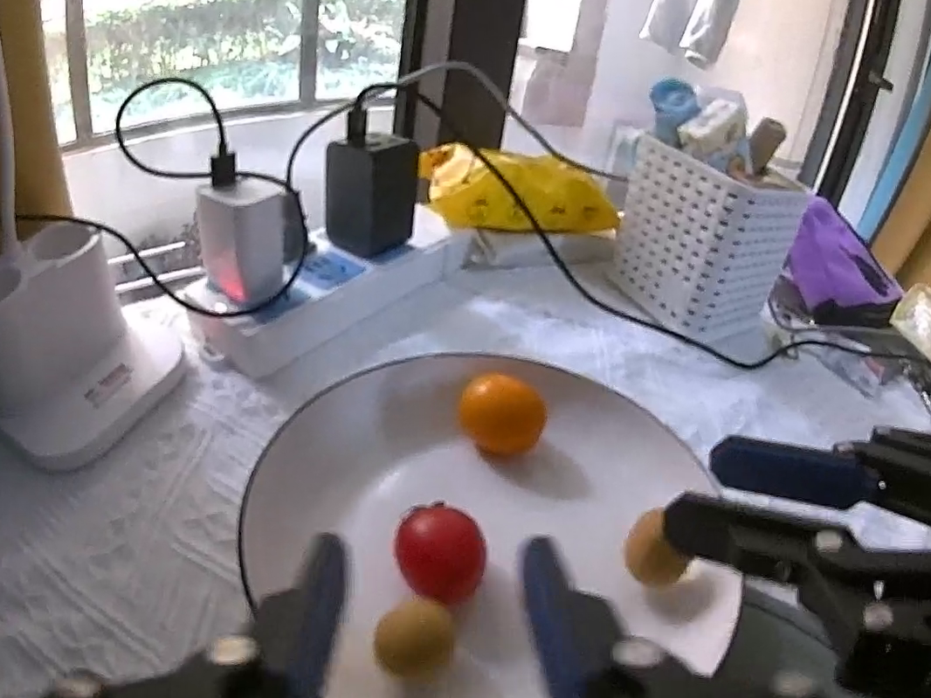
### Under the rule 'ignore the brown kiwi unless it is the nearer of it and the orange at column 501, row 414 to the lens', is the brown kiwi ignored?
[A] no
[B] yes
A

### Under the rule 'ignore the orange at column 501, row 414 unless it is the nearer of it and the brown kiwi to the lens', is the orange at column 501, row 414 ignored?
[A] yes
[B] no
A

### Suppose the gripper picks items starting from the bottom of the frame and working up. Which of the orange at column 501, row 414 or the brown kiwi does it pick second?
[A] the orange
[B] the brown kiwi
A

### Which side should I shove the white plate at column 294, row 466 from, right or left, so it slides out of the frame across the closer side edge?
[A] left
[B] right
B

